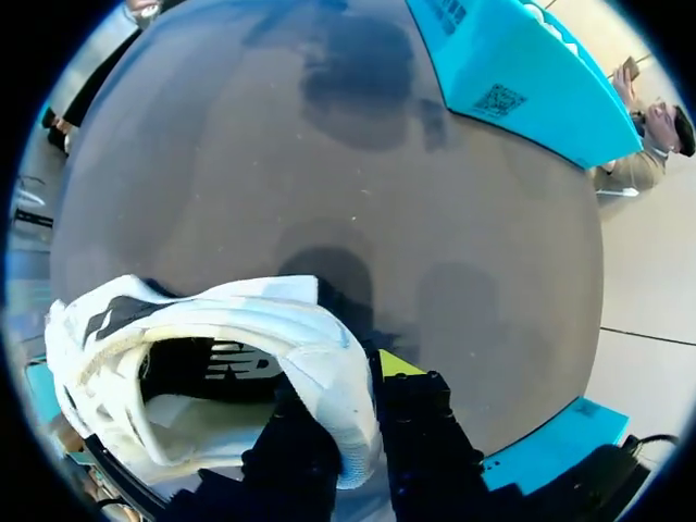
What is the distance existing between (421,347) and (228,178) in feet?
0.666

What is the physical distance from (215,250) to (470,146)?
0.240 meters

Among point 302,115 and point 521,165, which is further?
point 521,165

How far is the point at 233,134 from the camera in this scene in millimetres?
147

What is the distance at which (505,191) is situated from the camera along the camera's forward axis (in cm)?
18.6

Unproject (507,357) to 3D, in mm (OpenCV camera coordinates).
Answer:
(146, 91, 186)

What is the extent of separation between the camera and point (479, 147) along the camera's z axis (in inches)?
7.18

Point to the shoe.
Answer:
(216, 348)

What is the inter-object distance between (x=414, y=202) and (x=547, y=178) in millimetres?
201

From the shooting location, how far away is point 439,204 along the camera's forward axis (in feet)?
0.570

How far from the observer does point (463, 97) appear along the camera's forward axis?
0.510ft

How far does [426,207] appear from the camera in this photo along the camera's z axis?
0.172m

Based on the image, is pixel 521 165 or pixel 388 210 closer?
pixel 388 210

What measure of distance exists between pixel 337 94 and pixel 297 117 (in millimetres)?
44

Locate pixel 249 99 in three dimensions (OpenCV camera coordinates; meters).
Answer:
(-0.104, -0.154, 0.148)

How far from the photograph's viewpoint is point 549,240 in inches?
7.78

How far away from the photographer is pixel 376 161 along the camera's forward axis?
16.6cm
